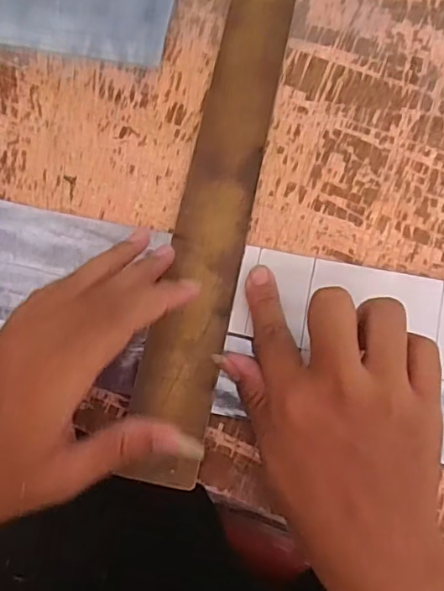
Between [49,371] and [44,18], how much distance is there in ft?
0.933

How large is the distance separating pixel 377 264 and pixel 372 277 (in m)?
0.014

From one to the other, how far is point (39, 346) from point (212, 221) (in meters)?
0.142

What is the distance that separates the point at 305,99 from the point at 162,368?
21.2 cm

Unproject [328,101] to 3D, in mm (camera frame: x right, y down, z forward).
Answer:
(75, -138, 376)

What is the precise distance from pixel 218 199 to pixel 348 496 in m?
0.194

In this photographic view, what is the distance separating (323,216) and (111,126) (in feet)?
0.529

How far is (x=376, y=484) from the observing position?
261mm

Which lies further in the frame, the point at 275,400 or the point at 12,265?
the point at 12,265

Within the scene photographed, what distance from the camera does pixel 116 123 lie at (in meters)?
0.372

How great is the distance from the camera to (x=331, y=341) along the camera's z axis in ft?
0.913

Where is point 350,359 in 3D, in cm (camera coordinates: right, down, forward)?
(6.5, 3.2, 27.5)

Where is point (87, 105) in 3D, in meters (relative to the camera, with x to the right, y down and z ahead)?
(-0.096, -0.137, 0.377)

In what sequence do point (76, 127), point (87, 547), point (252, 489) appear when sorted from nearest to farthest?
1. point (252, 489)
2. point (76, 127)
3. point (87, 547)

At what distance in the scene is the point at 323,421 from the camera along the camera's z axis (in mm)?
268

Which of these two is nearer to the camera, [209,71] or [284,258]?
[284,258]

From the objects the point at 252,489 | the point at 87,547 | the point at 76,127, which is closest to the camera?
the point at 252,489

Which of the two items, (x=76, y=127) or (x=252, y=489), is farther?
(x=76, y=127)

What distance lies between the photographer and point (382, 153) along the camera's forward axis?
36.6cm

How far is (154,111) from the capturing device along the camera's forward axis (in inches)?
14.74

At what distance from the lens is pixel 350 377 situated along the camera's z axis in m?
0.271

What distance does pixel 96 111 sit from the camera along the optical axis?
0.375 meters

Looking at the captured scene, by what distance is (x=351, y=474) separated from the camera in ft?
0.865
